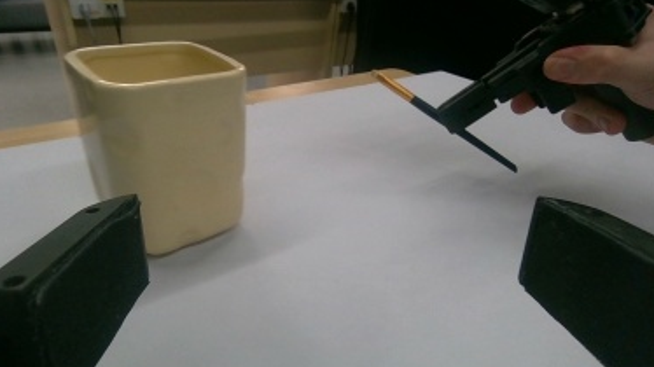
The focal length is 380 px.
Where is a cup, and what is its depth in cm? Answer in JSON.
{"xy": [158, 91], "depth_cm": 18.2}
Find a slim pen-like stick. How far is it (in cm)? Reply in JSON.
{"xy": [483, 145], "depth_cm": 32.9}
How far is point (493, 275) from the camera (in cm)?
25.5
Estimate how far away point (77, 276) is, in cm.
6.7
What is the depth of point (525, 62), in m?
0.28
